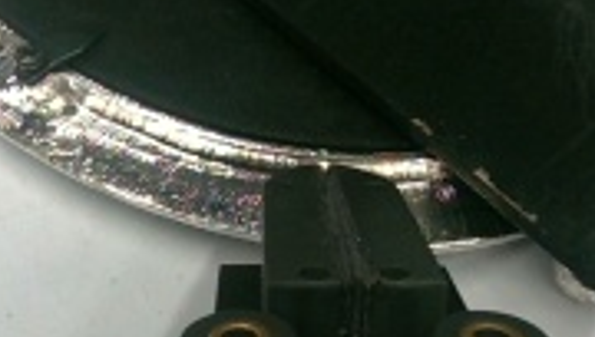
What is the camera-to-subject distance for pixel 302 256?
0.08 m

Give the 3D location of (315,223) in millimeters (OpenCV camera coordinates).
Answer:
(2, 7, 92)

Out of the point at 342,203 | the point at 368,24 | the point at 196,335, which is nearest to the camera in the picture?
the point at 196,335

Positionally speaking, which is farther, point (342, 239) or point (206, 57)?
point (206, 57)

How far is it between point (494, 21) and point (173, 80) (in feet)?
0.17

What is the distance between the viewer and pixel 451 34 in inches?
4.48

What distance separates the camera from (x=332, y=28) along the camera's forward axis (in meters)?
0.12

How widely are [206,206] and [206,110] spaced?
1.7 cm

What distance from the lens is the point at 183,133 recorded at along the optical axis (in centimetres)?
11.0

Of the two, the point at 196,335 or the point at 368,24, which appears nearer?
the point at 196,335

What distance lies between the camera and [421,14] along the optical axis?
0.385 feet

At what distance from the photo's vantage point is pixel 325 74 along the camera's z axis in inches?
4.67

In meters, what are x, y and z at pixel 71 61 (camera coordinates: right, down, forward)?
(-0.036, -0.017, 0.117)

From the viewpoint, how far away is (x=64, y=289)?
110 mm

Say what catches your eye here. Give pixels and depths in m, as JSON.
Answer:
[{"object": "black easel stand", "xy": [573, 11], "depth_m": 0.112}]

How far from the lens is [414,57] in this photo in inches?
4.43

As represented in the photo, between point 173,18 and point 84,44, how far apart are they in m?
0.01

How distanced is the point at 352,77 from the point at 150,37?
0.112ft
